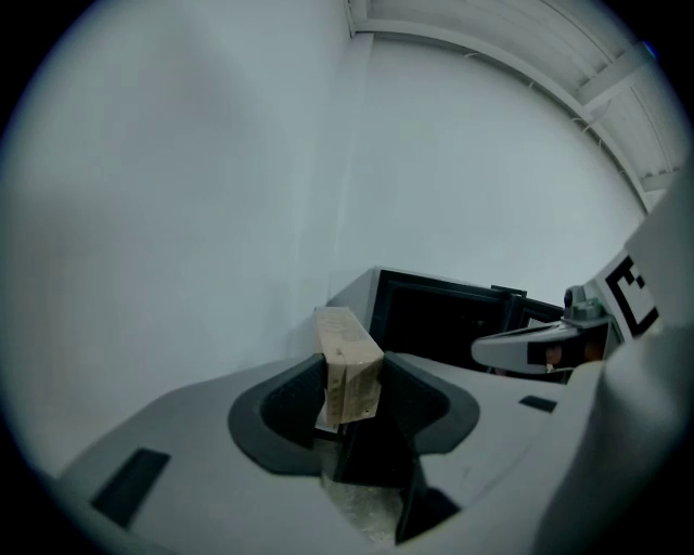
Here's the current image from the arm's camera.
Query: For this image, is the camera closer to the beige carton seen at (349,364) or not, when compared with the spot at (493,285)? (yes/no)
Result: Yes.
